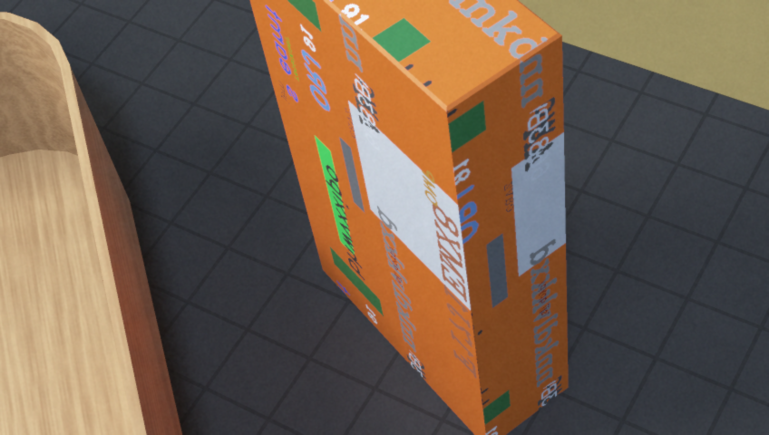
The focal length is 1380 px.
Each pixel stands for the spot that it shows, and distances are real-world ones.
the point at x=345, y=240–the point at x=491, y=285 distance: 8.4 cm
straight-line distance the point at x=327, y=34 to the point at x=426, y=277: 8.5 cm
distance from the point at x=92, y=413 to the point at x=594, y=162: 20.5 cm
